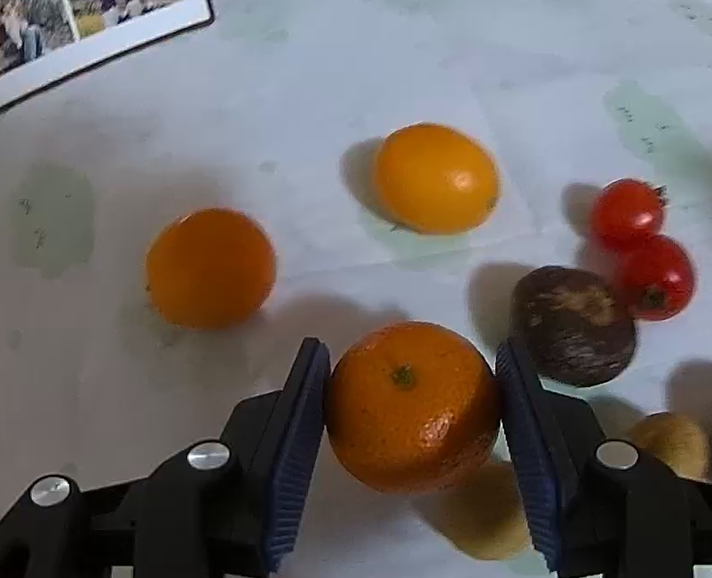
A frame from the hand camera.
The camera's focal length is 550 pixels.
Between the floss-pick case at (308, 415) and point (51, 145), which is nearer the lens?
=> Not in frame
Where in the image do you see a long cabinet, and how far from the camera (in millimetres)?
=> Not in the image
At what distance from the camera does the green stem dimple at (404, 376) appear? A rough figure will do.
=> ~108 millimetres
